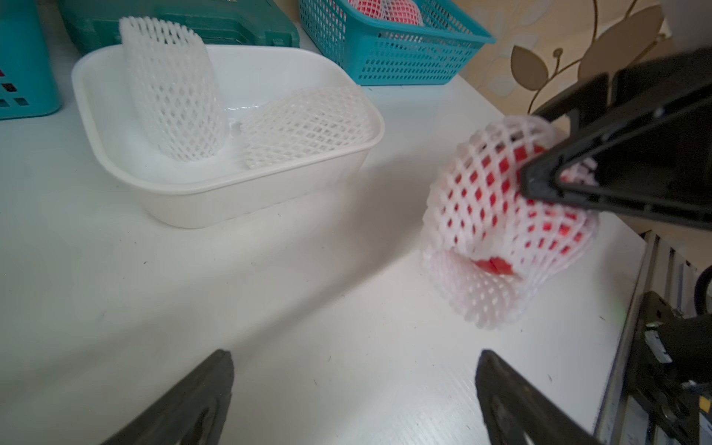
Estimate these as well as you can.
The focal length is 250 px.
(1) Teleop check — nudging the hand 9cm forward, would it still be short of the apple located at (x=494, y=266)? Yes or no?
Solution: no
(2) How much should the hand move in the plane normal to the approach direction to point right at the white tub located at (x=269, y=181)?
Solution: left: 7.1cm, up: 2.2cm
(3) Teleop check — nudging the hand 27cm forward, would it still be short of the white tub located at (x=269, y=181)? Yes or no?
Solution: no
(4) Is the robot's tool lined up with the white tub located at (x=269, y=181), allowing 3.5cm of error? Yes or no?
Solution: no
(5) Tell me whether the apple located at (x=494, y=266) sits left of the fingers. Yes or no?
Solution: no
